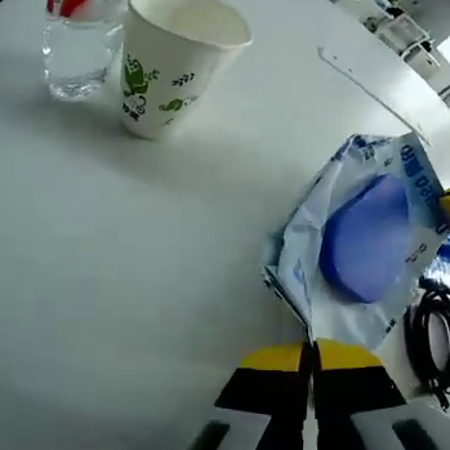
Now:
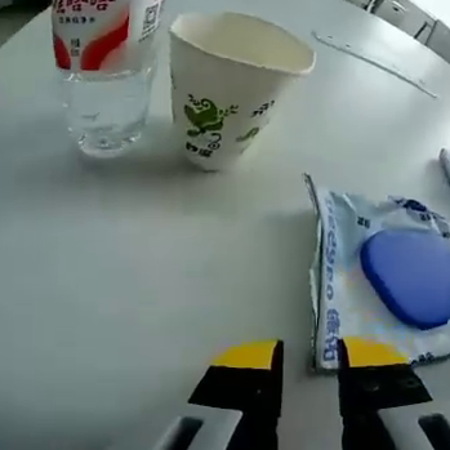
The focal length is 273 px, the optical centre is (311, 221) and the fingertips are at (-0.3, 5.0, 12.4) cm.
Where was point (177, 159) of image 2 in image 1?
[117, 118]
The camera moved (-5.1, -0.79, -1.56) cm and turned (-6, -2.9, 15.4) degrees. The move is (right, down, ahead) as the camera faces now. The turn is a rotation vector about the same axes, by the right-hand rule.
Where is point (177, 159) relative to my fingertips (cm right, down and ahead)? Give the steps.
Match in image 1: (117, 118)
Lens distortion: too large to triangulate
Depth: about 15.0 cm
Right of the camera: about -8.2 cm
Down from the camera: about -3.8 cm
From the fingertips = (right, down, depth) - fingertips = (-8.2, -3.8, 15.0) - (-0.3, 5.0, 12.4) = (-7.9, -8.8, 2.6) cm
Between the fingers? no
